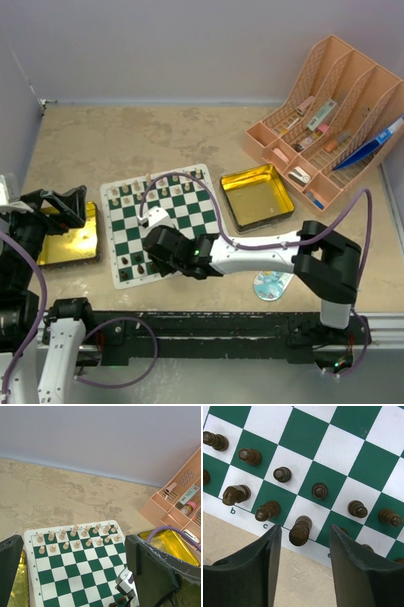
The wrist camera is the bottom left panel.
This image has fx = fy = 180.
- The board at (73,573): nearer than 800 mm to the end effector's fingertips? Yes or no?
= Yes
